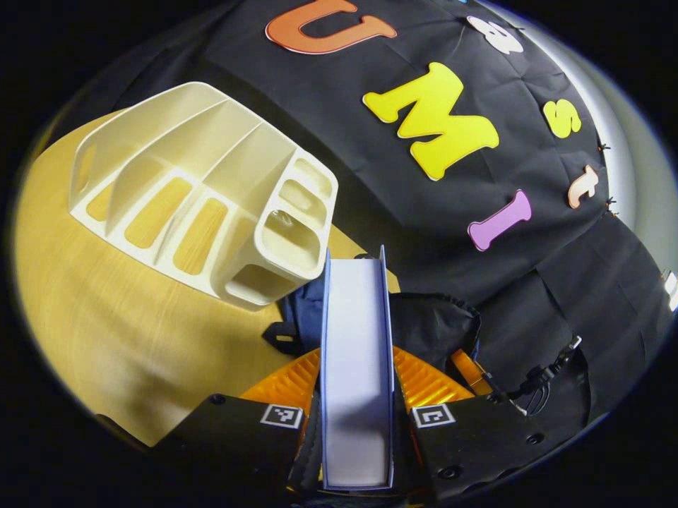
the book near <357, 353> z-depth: 10.8 cm
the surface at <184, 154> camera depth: 29.4 cm
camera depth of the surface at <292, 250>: 28.0 cm
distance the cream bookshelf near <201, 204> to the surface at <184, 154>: 11.7 cm
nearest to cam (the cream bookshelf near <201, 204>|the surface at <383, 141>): the cream bookshelf near <201, 204>
